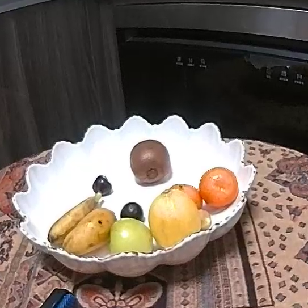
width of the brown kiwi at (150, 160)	53 millimeters
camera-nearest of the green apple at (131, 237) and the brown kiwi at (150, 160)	the green apple
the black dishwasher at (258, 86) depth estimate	592 millimeters
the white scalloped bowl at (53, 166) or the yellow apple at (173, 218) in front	the yellow apple
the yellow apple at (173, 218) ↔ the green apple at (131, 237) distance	47 millimeters
